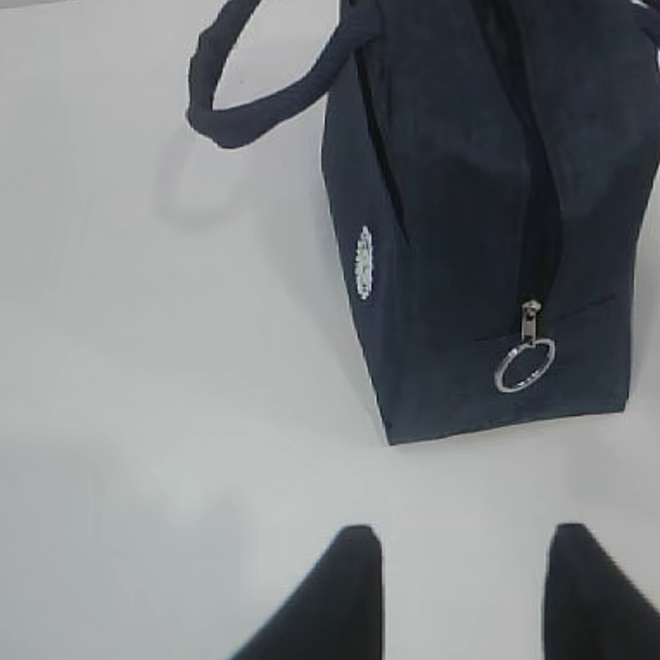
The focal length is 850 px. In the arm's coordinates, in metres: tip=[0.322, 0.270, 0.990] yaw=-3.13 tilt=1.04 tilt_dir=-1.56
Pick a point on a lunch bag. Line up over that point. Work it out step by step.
Lunch bag: at (482, 185)
Where the gripper would land: below the picture
Error right in the picture ≈ 0.008 m
Error up in the picture ≈ 0.188 m
Picture right, in the arm's axes = (cos(yaw), sin(yaw)) = (cos(-3.13), sin(-3.13)) = (-1.000, -0.012)
Picture up, in the arm's axes = (-sin(yaw), cos(yaw)) = (0.012, -1.000)
Move = error right × picture right + error up × picture up = 0.008 × (-1.000, -0.012) + 0.188 × (0.012, -1.000) = (-0.006, -0.188) m
New position = tip + move = (0.322, 0.270) + (-0.006, -0.188) = (0.316, 0.082) m
Distance to move = √((-0.006)² + (-0.188)²) = 0.188 m
Lined up already (within 0.02 m)? 0.188 ≥ 0.02, so no
